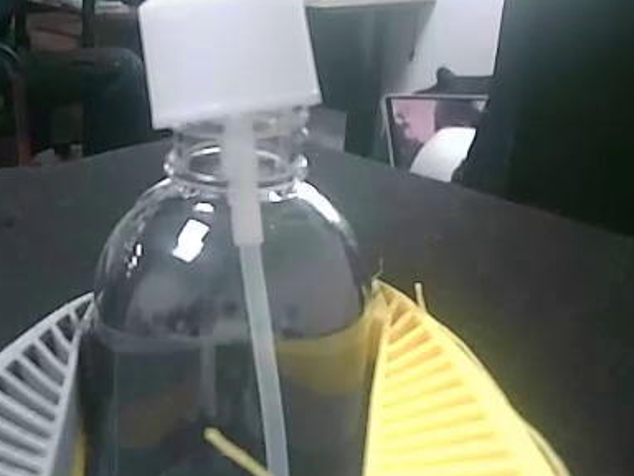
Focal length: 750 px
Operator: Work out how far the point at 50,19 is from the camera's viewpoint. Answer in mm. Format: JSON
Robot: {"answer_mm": 1762}
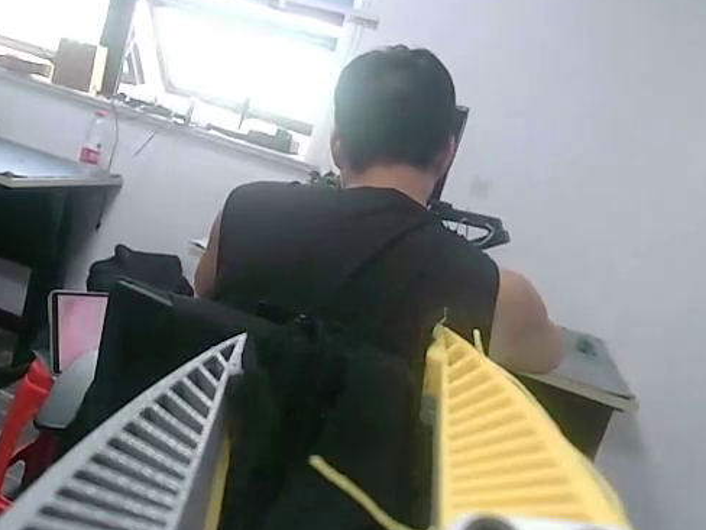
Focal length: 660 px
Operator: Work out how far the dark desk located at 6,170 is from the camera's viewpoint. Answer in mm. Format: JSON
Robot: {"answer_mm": 2115}
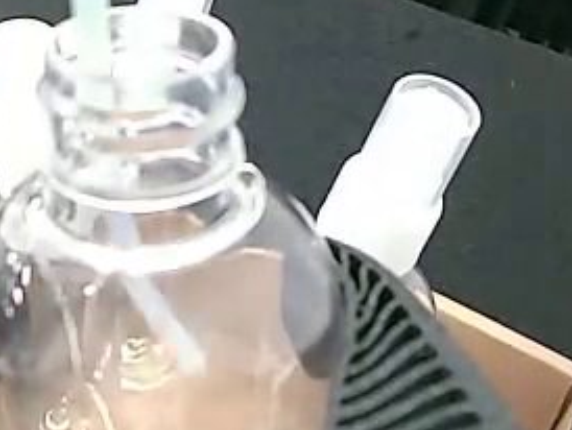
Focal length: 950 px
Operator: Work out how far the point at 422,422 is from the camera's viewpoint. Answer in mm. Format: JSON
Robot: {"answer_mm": 97}
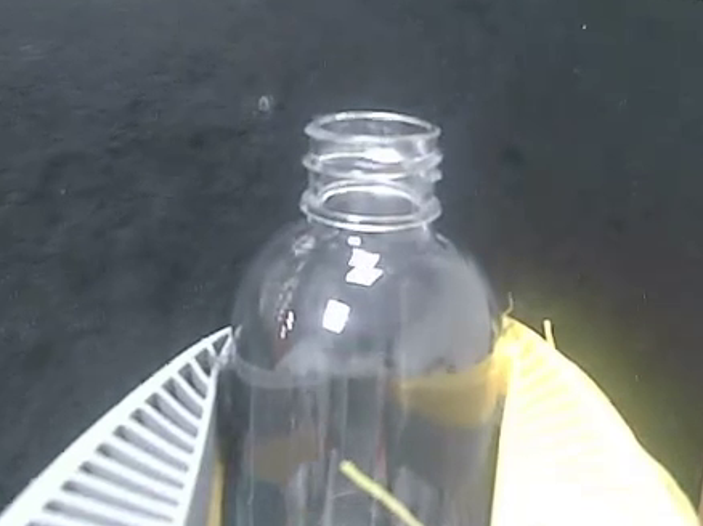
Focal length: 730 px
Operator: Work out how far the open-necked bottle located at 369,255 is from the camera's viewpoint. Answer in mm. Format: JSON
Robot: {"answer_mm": 105}
